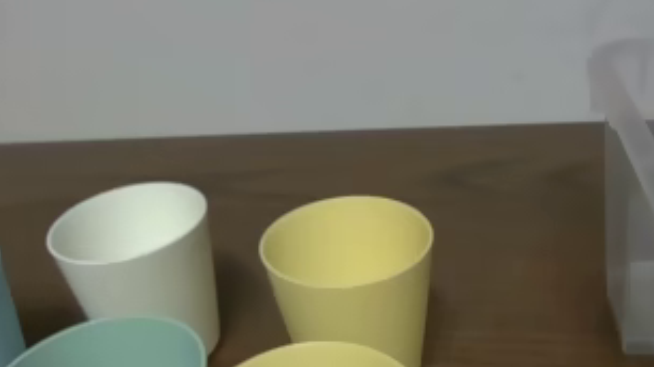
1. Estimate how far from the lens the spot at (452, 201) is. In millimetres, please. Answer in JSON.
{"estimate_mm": 490}
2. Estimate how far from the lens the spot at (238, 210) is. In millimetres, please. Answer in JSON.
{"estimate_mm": 516}
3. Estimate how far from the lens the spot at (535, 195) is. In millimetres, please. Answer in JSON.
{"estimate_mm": 482}
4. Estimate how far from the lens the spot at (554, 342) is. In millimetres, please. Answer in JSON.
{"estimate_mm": 347}
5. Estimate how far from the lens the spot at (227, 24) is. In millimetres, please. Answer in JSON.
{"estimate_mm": 590}
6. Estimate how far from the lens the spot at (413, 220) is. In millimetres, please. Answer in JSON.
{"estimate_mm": 322}
